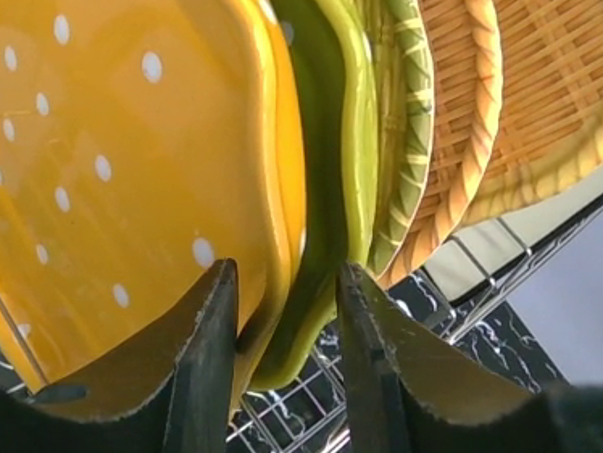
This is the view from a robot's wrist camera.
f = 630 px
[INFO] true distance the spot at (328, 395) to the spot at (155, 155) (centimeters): 51
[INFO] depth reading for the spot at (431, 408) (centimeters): 6
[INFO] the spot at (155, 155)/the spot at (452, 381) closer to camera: spot at (452, 381)
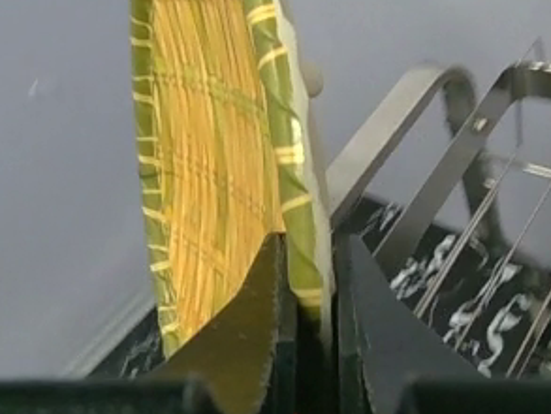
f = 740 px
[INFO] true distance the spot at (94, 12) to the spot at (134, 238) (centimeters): 30
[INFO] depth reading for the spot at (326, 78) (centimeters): 80
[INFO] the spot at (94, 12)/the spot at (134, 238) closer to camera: spot at (94, 12)
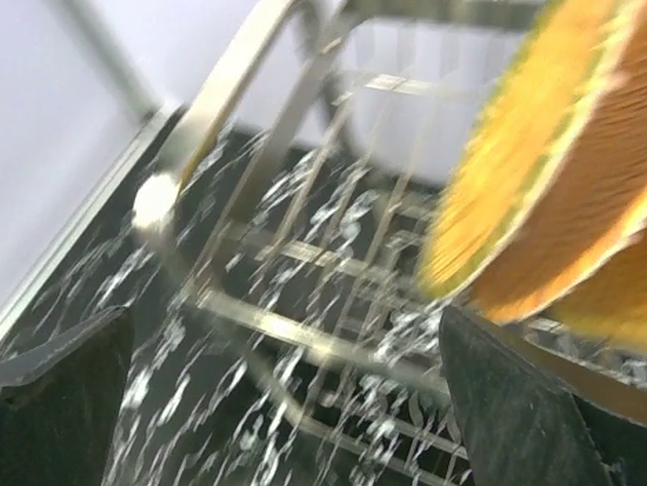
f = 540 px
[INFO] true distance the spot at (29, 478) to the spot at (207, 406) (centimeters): 57
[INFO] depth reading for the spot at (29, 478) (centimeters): 9
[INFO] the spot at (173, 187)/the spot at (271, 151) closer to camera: spot at (173, 187)
